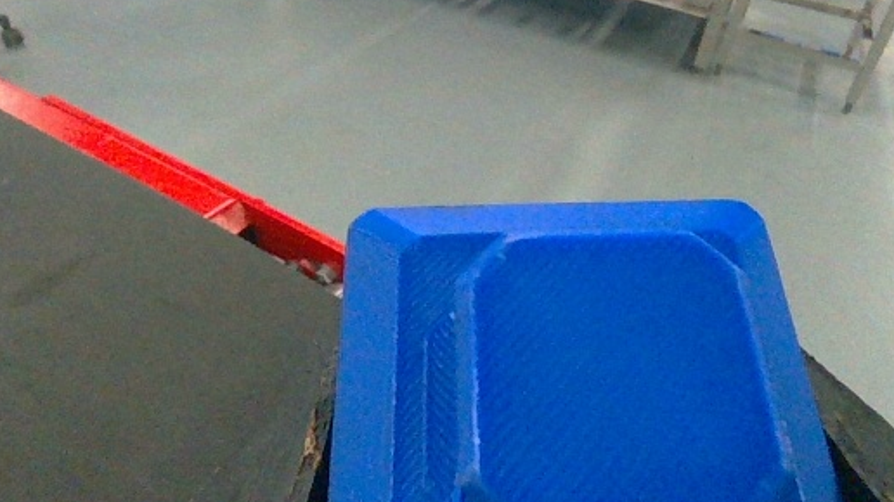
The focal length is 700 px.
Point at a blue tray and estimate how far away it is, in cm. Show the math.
Location: (576, 381)
Opposite edges: (338, 378), (808, 378)
Apparent size = 808 - 338 = 470 px
Physical size ≈ 4.7 cm
Depth = focal length · physical size / apparent size = 700 · 4.7 / 470 = 7.0 cm
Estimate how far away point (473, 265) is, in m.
0.067
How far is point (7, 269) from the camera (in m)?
0.421
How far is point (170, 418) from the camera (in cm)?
35.4
